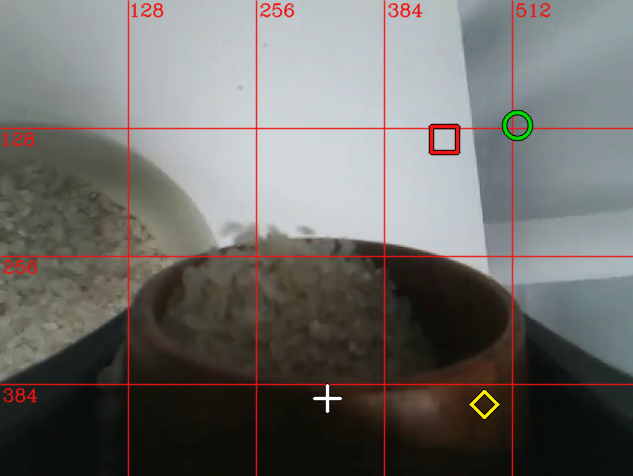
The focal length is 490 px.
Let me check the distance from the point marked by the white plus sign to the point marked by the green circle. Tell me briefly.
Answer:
approx 595 millimeters
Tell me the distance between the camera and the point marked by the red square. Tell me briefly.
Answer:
481 millimeters or so.
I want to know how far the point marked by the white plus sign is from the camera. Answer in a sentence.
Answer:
The point marked by the white plus sign sits about 63 millimeters away.
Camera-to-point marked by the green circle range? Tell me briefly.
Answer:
Around 590 millimeters.
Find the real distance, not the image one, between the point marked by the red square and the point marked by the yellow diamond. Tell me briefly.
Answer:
I get 433 millimeters.
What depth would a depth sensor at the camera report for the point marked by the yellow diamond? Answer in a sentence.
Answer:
The point marked by the yellow diamond sits about 74 millimeters away.
